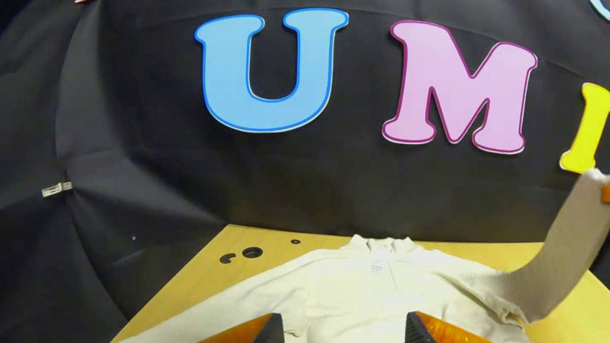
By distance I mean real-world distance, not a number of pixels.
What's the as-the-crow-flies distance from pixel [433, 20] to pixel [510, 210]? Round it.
57 cm
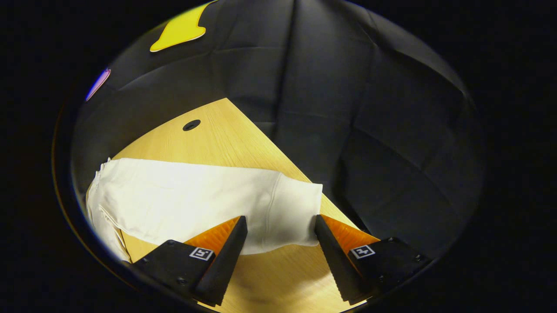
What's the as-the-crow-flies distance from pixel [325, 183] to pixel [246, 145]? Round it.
56 cm
